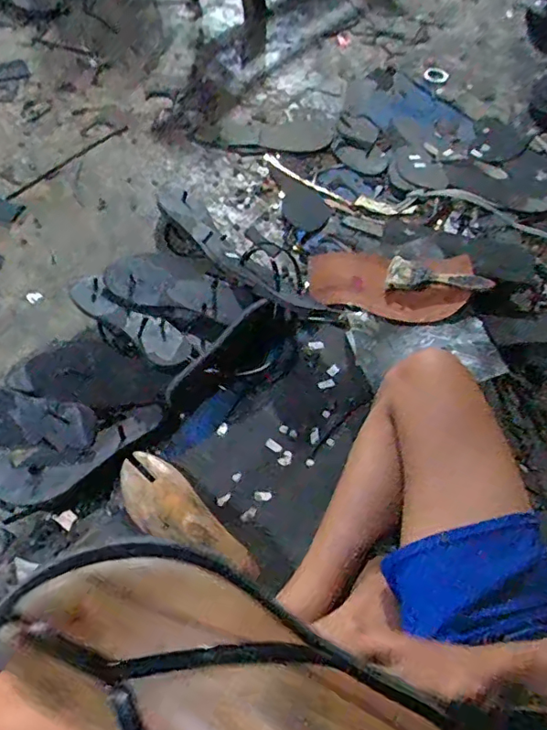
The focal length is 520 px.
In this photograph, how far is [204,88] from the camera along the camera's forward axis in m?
1.256

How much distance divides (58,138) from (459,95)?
869mm

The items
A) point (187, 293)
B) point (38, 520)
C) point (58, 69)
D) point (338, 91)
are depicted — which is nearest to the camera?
point (38, 520)

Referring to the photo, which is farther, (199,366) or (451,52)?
(451,52)

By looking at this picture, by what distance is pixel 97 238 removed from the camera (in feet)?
3.229

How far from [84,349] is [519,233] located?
0.775m

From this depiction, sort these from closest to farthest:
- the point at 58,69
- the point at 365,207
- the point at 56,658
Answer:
the point at 56,658 < the point at 365,207 < the point at 58,69

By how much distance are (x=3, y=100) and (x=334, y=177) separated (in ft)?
2.618

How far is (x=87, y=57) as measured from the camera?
4.331ft

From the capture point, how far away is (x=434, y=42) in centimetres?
122.3

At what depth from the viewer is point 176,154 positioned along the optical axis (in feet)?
3.690

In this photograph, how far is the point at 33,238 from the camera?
990mm

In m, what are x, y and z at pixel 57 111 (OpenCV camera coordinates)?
(-0.488, -0.573, 1.181)

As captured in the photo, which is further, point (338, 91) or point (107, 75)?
point (107, 75)

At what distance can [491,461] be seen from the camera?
718 mm

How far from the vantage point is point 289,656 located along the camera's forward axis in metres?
0.251

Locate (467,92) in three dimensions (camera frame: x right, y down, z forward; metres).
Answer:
(0.419, -0.587, 1.128)

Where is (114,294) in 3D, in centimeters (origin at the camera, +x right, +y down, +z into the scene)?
(-25.2, -11.2, 82.9)

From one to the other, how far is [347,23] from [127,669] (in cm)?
151.5

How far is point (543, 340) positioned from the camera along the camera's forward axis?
787 mm

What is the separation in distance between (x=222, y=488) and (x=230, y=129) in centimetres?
86.3

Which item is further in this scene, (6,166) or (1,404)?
(6,166)

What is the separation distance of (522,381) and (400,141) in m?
0.592
